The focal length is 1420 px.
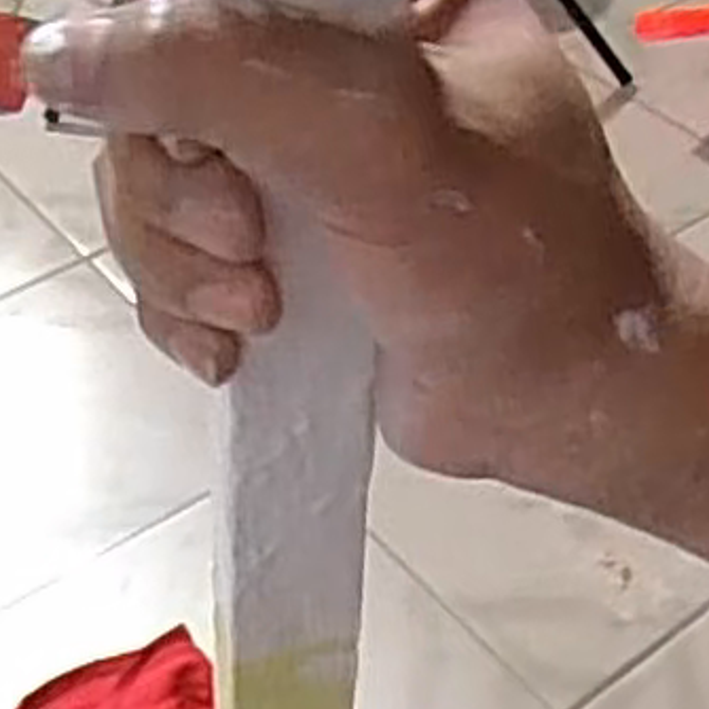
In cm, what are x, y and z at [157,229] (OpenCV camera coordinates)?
(-3.5, -2.2, 25.2)

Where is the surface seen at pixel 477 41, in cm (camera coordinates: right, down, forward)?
(2.1, -5.4, 24.1)

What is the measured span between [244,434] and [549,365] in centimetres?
7.0

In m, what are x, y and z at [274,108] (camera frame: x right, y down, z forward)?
(-0.012, -0.038, 0.216)

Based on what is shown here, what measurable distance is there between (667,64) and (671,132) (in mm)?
96

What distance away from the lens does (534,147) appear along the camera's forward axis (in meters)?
0.234

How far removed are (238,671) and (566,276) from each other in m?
0.137

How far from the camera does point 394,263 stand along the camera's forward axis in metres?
0.225

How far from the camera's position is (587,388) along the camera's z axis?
249mm

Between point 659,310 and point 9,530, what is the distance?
2.925ft

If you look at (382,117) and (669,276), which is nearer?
(382,117)

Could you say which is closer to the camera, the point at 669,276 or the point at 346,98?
the point at 346,98

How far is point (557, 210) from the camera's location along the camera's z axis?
236mm

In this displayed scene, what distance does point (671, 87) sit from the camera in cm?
150.5

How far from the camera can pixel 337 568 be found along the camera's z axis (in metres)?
0.314

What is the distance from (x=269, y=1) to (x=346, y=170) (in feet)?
0.102

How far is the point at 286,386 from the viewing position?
28.0 cm

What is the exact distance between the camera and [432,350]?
0.779 feet

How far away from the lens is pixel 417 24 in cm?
23.7

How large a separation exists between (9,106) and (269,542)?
1246 millimetres
